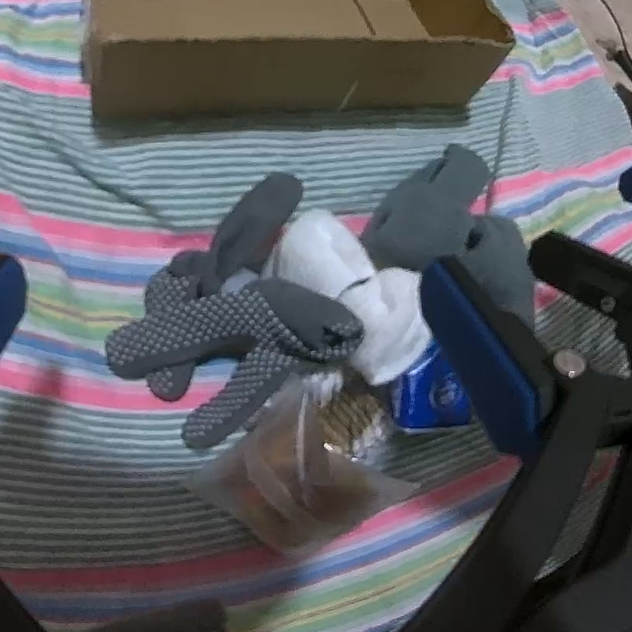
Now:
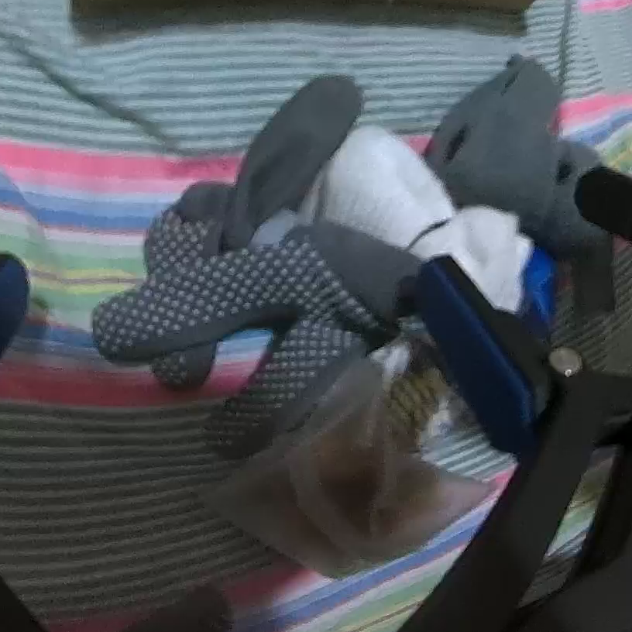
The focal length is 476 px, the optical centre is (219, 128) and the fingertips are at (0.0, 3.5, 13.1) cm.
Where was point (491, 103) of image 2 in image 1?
[415, 189]
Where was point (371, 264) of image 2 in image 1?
[304, 307]
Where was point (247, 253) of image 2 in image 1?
[215, 298]
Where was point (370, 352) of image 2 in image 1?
[307, 372]
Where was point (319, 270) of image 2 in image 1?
[265, 310]
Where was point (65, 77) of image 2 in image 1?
[88, 171]
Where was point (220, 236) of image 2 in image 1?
[197, 287]
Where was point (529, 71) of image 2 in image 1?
[459, 159]
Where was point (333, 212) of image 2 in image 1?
[284, 272]
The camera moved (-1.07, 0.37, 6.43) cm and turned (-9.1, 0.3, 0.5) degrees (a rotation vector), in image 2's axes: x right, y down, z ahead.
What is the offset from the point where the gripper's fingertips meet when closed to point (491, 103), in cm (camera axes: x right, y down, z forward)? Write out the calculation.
Match in image 1: (415, 189)
Lens distortion: too large to triangulate
Depth by eye ≈ 18.0 cm
Right of the camera ≈ 11.7 cm
Down from the camera ≈ -1.1 cm
From the fingertips = (right, down, depth) - fingertips = (11.7, -1.1, 18.0) - (0.0, 3.5, 13.1) = (11.7, -4.6, 4.9) cm
Between the fingers? no
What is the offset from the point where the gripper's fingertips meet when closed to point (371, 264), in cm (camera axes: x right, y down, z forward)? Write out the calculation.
Match in image 1: (304, 307)
Lens distortion: noticeable, but triangulation still works here
Corrected for the turn = (304, 307) rotated by (9.1, -0.3, -0.5) degrees = (299, 224)
Parallax in x = 299 - 371 = -72 px
Pixels from centre = 299 - 219 = 80 px
Depth = (focal length × move right - pixels from centre × move ahead) / parallax = (476 × (-1.07) - 80 × 6.43) / (-72) = (-509.32 - 514.4) / (-72) = -1023.72 / (-72) = 14.2 cm
Right of the camera ≈ 4.9 cm
Down from the camera ≈ 4.3 cm
From the fingertips = (right, down, depth) - fingertips = (4.9, 4.3, 14.2) - (0.0, 3.5, 13.1) = (4.9, 0.8, 1.1) cm
Between the fingers? maybe
